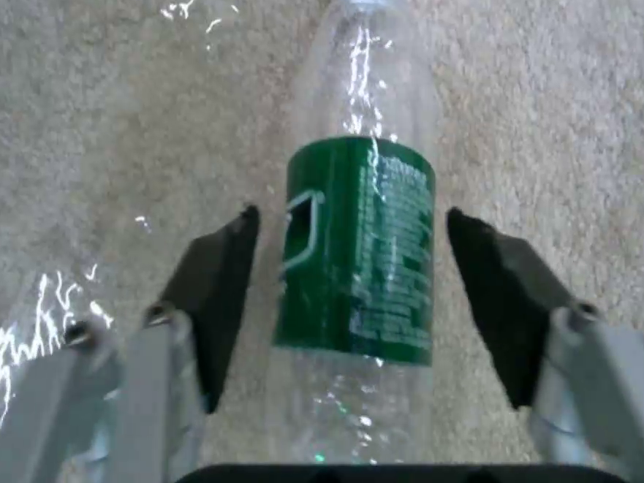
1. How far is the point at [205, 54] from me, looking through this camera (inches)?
7.0
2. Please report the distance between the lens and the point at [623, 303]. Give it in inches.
7.0
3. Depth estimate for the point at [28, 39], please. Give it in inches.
6.8
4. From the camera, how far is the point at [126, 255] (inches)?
6.4
